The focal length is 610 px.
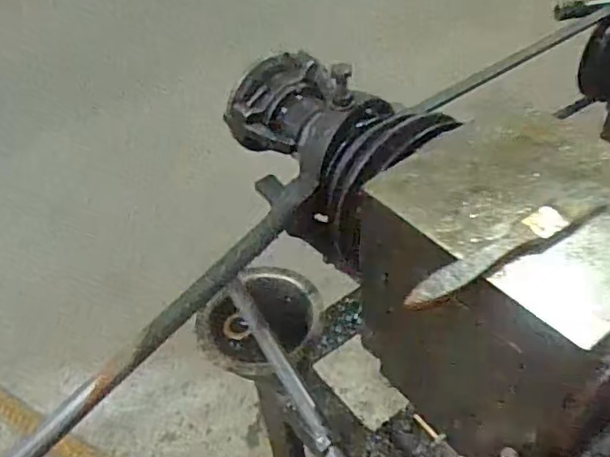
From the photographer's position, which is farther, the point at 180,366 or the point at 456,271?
the point at 180,366

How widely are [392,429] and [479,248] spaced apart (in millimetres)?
303

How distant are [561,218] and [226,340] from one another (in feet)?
1.35

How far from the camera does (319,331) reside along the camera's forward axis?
2.110 feet

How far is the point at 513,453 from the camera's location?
1.335 feet

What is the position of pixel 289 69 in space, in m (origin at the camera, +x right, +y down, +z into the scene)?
(-0.015, -0.155, 0.593)

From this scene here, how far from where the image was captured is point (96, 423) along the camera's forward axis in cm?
143.8

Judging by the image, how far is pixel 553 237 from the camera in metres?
0.36

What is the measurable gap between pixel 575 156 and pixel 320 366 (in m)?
1.16

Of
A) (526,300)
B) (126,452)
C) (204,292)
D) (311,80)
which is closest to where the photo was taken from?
(526,300)

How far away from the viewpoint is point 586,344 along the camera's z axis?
314mm

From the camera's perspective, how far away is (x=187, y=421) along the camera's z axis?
1455mm

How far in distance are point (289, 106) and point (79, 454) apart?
3.727ft

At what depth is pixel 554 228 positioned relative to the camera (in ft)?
1.19

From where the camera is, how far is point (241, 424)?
1423 millimetres

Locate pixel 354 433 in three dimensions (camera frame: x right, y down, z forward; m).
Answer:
(0.050, 0.208, 0.621)

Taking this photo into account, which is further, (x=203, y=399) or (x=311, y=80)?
(x=203, y=399)

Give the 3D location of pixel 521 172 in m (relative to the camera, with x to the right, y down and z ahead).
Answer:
(0.144, -0.037, 0.408)

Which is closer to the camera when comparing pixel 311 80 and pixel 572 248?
pixel 572 248

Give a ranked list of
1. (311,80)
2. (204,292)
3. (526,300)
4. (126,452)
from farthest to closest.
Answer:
1. (126,452)
2. (311,80)
3. (204,292)
4. (526,300)

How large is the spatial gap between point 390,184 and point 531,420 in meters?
0.18

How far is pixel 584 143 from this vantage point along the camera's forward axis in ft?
1.38

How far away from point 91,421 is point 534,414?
1.27 metres
